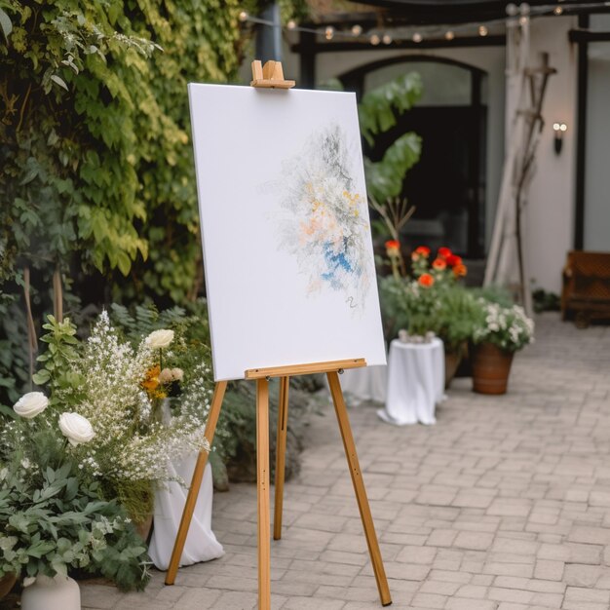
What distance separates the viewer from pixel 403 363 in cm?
809

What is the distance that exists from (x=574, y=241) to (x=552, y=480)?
7509mm

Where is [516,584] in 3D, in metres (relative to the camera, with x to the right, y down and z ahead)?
(1.00, 1.31, 4.80)

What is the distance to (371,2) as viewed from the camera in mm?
10773

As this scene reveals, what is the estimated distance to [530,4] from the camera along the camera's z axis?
1119 centimetres

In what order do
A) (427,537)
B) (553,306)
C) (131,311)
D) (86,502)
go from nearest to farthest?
1. (86,502)
2. (427,537)
3. (131,311)
4. (553,306)

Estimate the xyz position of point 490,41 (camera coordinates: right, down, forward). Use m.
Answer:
(2.41, -3.43, 13.30)

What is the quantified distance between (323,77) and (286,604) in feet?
34.1

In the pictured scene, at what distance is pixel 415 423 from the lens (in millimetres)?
7926

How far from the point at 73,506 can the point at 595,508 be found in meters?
3.08

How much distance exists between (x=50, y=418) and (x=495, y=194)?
984 centimetres

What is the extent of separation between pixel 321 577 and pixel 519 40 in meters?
7.75

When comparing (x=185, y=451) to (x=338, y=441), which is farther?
(x=338, y=441)

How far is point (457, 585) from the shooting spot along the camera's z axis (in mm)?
4816

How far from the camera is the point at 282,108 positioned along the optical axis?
15.0ft

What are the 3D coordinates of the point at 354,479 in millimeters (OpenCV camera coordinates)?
(220, 783, 4582)

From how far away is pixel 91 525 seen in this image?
429cm

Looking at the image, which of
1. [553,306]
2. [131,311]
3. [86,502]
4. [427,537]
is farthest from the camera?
[553,306]

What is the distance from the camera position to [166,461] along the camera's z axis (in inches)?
193

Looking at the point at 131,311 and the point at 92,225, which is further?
the point at 131,311

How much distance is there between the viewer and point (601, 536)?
17.8 feet

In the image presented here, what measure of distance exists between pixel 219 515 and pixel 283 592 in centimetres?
113

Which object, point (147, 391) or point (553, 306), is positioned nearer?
point (147, 391)
